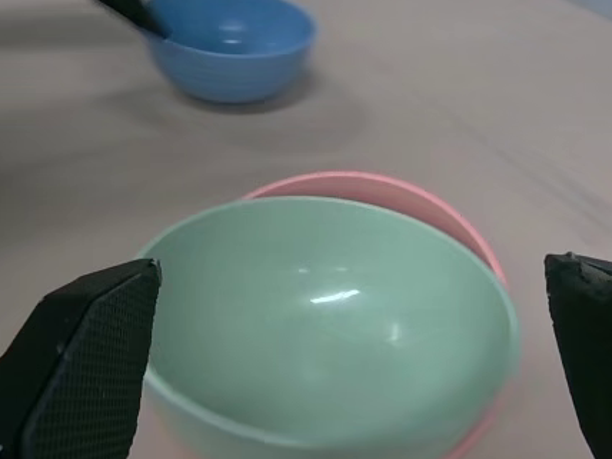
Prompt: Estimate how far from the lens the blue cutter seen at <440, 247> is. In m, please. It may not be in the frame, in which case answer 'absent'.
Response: absent

Prompt: Find a pink bowl. Give the pixel, then the depth in m. It may not be in the frame, in which case answer 'absent'.
Response: <418, 208>, 0.266 m

